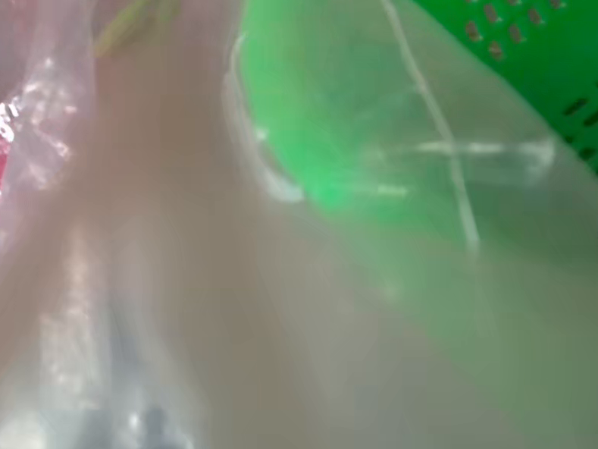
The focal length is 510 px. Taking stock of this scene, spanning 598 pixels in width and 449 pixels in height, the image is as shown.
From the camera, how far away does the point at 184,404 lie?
8.2 centimetres

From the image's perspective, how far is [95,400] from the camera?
0.09 metres

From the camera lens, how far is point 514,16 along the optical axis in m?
0.19

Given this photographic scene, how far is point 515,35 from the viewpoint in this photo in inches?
7.60
